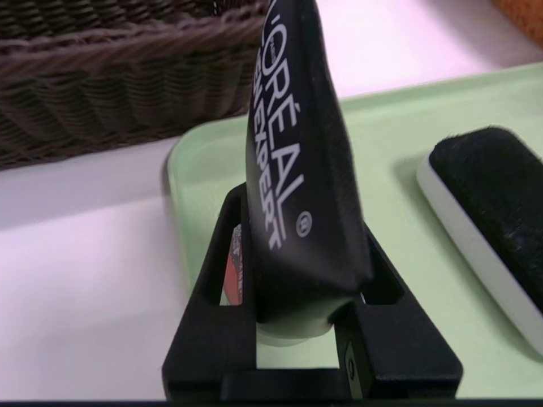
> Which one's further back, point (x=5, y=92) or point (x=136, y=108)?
point (x=136, y=108)
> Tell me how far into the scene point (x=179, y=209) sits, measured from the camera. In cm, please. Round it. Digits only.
22
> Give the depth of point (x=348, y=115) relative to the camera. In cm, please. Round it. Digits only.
27
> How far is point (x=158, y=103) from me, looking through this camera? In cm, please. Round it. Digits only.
22
